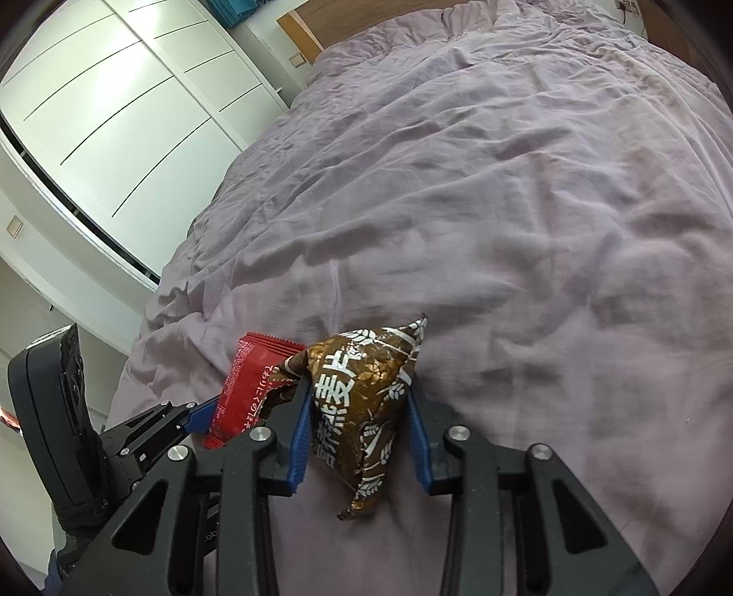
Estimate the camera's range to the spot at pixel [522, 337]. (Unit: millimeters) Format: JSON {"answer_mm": 96}
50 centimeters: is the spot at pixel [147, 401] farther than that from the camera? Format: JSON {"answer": false}
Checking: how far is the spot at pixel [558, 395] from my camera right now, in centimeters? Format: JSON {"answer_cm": 7.9}
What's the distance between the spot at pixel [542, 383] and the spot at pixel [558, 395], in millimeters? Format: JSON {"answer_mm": 8}
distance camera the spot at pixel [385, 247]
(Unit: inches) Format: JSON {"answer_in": 6.2}
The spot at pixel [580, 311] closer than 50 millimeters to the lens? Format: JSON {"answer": false}
